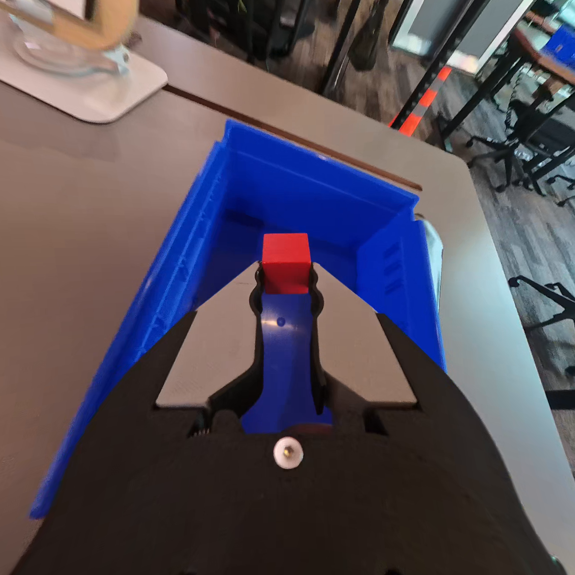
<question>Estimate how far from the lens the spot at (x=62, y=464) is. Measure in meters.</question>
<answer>Approx. 0.102 meters</answer>
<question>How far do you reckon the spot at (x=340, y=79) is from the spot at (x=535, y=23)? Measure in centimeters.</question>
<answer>Approx. 202.6 centimeters</answer>
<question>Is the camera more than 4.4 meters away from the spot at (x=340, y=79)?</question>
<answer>No</answer>
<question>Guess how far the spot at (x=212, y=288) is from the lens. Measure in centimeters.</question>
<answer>Approx. 25.7 centimeters</answer>
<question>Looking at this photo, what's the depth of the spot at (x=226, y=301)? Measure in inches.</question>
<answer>Approx. 3.9 inches</answer>
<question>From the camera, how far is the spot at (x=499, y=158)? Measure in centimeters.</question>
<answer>Approx. 230.6 centimeters</answer>
